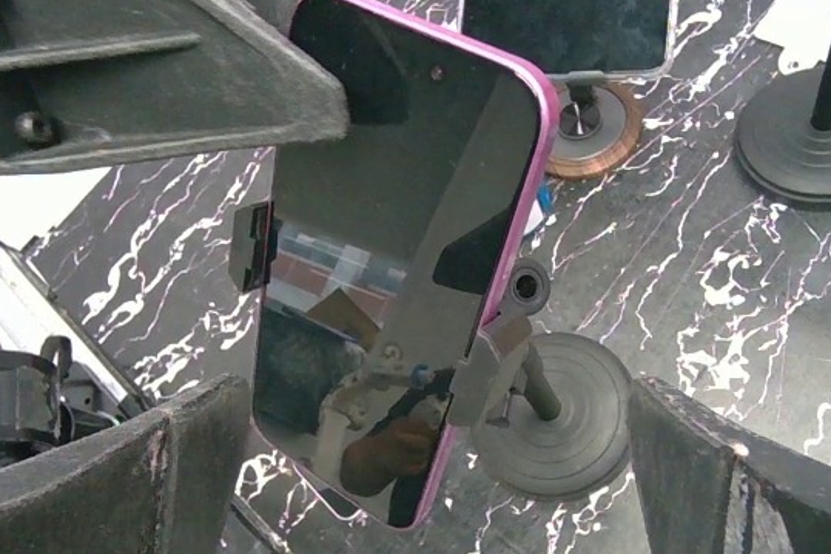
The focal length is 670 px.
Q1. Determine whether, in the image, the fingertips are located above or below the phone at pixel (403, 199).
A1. Below

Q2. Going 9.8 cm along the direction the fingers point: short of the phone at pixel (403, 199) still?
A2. No

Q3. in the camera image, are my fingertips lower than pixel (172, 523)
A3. No

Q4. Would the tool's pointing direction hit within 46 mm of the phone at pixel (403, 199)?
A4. Yes

